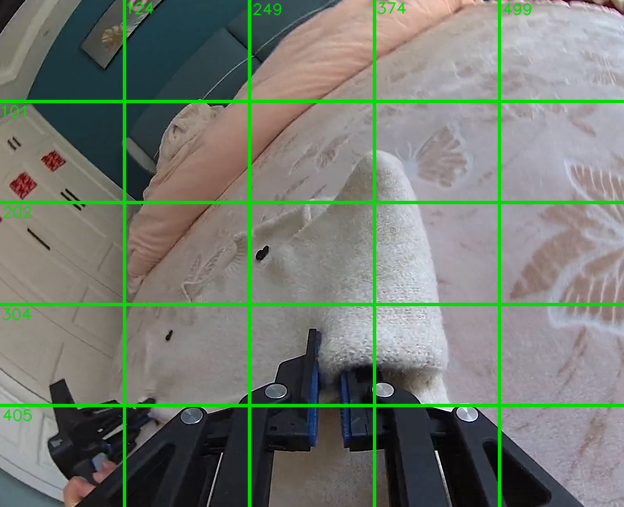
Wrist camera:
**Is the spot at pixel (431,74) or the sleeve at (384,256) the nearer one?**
the sleeve at (384,256)

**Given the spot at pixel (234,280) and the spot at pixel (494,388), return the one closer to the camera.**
the spot at pixel (494,388)

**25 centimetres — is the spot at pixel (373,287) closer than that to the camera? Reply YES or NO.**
YES

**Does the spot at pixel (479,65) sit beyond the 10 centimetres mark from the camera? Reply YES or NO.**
YES

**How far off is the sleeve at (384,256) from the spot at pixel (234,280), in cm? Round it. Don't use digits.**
twenty-two centimetres

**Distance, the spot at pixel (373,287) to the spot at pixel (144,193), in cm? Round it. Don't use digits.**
one hundred forty centimetres

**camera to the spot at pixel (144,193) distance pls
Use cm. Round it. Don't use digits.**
one hundred sixteen centimetres

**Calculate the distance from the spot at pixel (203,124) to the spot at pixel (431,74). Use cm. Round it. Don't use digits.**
one hundred eight centimetres

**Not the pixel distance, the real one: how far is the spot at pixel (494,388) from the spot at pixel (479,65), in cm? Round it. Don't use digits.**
forty-two centimetres

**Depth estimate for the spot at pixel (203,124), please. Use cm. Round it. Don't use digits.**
one hundred ten centimetres

